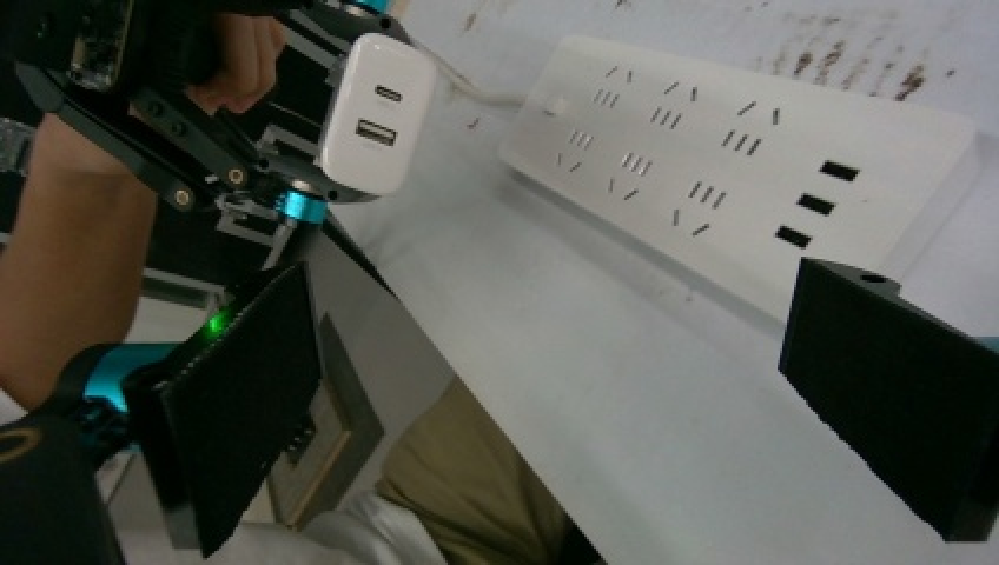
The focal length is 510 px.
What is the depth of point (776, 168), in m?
0.20
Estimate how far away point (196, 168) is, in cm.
18.4
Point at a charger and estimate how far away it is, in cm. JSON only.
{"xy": [375, 116], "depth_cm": 15.8}
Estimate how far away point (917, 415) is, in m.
0.07
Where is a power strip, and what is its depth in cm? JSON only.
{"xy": [755, 170], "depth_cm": 20.5}
